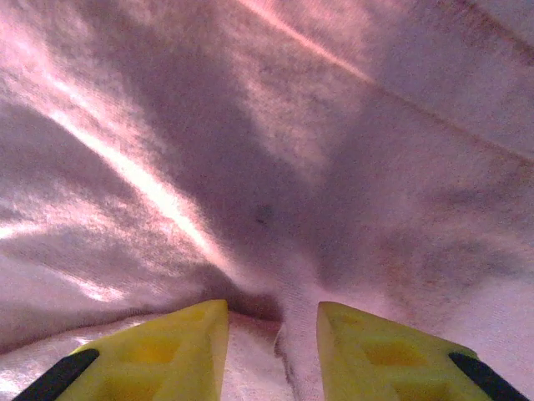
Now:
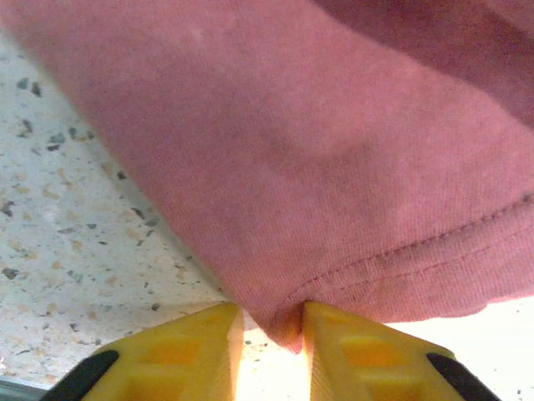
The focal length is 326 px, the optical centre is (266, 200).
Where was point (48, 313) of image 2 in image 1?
out of view
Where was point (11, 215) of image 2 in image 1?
out of view
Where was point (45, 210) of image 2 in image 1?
out of view
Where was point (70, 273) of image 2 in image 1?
out of view
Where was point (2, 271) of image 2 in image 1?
out of view
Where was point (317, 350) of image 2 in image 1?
on the gripper
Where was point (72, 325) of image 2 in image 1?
out of view
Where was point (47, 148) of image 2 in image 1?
out of view
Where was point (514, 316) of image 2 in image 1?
out of view
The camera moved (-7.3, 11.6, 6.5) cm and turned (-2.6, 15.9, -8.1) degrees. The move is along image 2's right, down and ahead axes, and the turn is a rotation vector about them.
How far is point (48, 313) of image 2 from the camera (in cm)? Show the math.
In image 1: out of view, so can't triangulate
Estimated depth ≈ 8.4 cm
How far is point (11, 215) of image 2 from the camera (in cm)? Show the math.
In image 1: out of view, so can't triangulate
Estimated depth ≈ 7.1 cm
